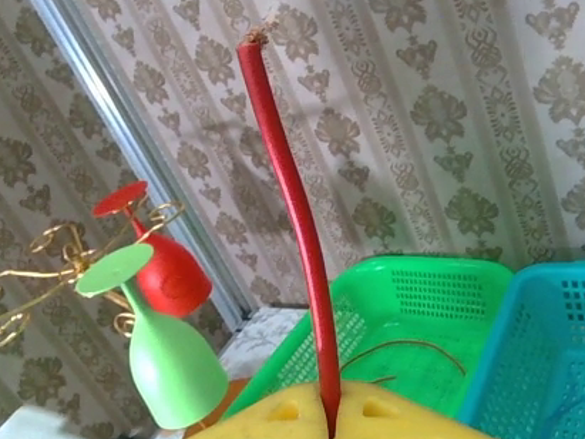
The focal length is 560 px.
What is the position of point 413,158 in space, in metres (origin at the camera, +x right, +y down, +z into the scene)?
(0.149, -0.074, 0.673)

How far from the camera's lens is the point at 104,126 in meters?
0.88

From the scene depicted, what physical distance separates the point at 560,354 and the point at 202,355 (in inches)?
15.59

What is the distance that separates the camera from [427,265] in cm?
72.8

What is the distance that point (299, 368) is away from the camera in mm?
717

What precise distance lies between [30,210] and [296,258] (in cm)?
39.6

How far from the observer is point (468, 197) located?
663 millimetres

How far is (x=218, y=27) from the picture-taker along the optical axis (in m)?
0.71

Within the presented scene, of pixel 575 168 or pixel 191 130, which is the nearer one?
pixel 575 168

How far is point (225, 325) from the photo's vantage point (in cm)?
104.8

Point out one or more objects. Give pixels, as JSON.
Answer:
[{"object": "red cable", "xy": [303, 230]}]

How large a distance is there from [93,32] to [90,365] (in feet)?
1.63

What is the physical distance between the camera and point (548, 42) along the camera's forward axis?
1.676ft

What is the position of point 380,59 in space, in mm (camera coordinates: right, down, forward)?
(100, -180, 615)

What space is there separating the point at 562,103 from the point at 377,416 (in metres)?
0.54

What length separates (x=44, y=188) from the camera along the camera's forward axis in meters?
0.81

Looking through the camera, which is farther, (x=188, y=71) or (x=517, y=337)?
(x=188, y=71)

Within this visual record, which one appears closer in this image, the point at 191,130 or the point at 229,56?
the point at 229,56
